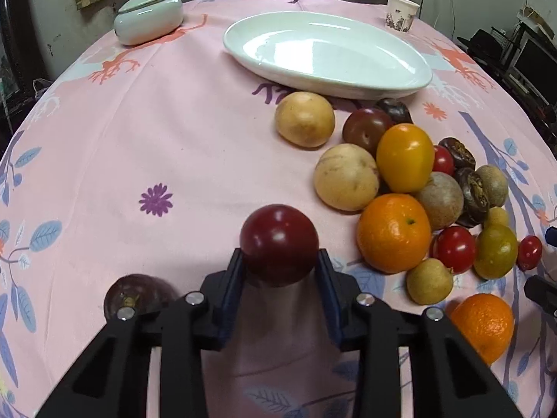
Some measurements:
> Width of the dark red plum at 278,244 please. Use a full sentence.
The span of the dark red plum at 278,244 from edge to edge is 3.6cm.
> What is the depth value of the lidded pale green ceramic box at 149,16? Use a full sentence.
In this image, the depth of the lidded pale green ceramic box at 149,16 is roughly 27.0cm.
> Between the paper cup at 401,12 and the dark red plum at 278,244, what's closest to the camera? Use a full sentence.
Checking the paper cup at 401,12 against the dark red plum at 278,244, the one with less depth is the dark red plum.
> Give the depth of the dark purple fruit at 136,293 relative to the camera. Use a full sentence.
The distance between the camera and the dark purple fruit at 136,293 comes out to 9.5cm.
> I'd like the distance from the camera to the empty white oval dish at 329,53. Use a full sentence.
The distance between the camera and the empty white oval dish at 329,53 comes out to 26.3cm.
